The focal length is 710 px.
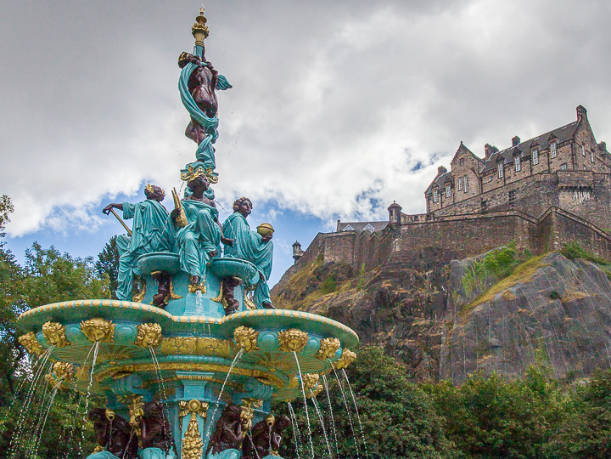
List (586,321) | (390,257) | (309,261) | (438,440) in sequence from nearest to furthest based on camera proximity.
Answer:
1. (438,440)
2. (586,321)
3. (390,257)
4. (309,261)

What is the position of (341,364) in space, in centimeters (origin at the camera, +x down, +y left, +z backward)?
(170, -46, -897)

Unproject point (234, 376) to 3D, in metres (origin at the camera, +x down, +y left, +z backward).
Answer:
(1.78, 0.86, -8.65)

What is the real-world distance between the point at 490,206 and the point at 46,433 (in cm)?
5703

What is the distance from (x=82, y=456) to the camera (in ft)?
61.3

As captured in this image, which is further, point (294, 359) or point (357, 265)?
point (357, 265)

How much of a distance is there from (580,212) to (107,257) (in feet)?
147

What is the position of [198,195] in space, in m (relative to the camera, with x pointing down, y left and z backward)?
(-0.46, 1.48, -9.88)

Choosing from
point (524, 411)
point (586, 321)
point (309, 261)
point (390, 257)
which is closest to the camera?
point (524, 411)

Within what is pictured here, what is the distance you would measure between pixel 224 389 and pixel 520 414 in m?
22.2

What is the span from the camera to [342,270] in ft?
215

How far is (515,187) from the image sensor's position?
225ft

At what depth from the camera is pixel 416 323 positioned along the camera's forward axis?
52744mm

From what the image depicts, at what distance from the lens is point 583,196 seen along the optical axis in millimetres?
64594

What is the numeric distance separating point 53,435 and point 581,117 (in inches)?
2547

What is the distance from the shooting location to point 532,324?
4656 centimetres

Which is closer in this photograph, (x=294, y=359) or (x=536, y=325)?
(x=294, y=359)

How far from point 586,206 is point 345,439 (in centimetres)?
4968

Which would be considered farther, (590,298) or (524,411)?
(590,298)

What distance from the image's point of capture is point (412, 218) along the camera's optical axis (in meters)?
62.1

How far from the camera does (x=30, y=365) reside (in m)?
19.0

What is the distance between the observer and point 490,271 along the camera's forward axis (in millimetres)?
54444

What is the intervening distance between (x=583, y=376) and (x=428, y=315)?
1318cm
